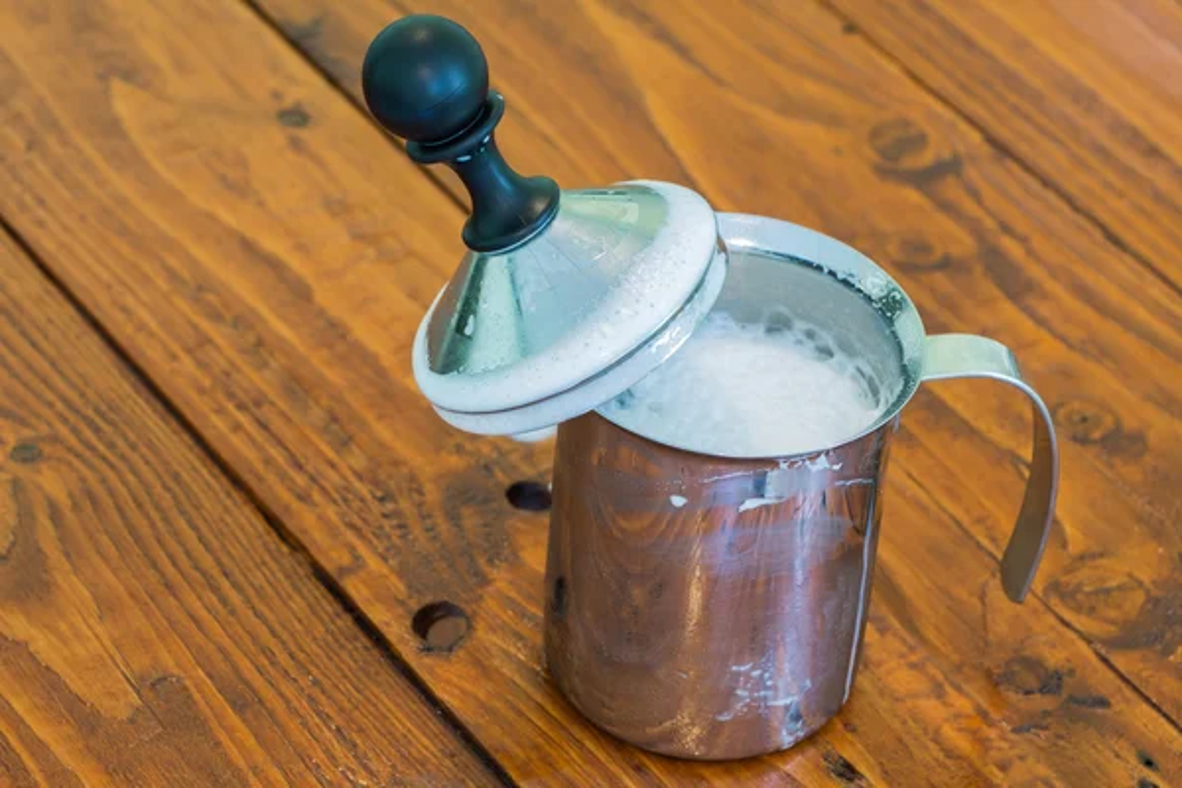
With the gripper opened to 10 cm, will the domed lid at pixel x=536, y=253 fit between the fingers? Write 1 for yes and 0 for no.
1
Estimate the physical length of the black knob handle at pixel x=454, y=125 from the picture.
6.7 cm
